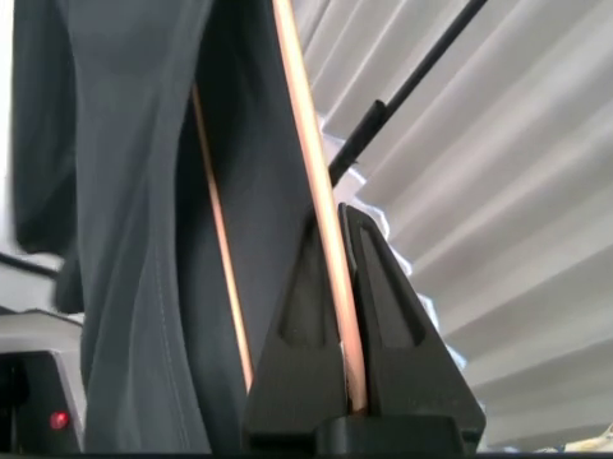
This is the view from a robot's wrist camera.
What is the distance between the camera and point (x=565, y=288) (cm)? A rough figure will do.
About 113 cm.

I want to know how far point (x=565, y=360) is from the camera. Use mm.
About 1123 mm.

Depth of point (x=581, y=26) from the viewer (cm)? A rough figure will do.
About 101 cm.

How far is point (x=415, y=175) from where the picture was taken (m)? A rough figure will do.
About 1.58 m.

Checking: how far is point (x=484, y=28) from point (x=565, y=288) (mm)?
About 793 mm.

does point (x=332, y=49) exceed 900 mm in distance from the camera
Yes.

